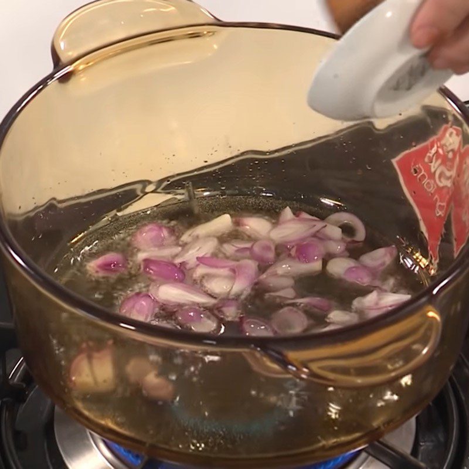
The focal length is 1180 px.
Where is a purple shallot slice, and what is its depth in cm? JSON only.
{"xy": [162, 270], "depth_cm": 64.8}
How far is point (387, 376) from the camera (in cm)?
47.3
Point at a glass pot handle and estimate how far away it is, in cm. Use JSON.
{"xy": [364, 353], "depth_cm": 46.9}
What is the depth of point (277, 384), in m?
0.490
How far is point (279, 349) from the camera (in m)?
0.464
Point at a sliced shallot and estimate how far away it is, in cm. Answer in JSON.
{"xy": [180, 294], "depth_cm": 62.5}
